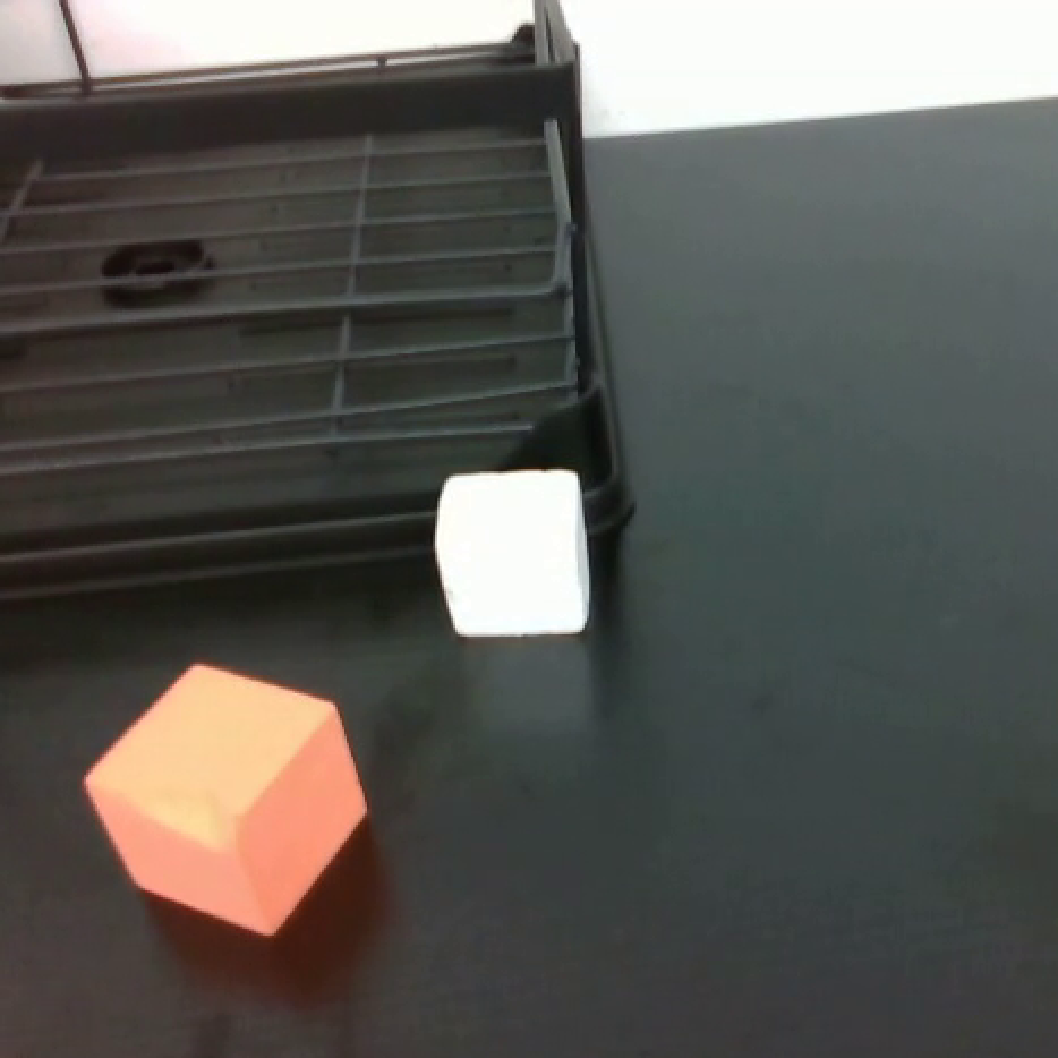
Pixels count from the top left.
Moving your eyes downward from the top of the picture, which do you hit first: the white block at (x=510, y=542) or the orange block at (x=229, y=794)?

The white block

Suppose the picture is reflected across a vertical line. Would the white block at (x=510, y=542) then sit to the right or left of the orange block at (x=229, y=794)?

Left

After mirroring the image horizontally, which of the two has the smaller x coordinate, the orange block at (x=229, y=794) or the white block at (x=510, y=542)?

The white block

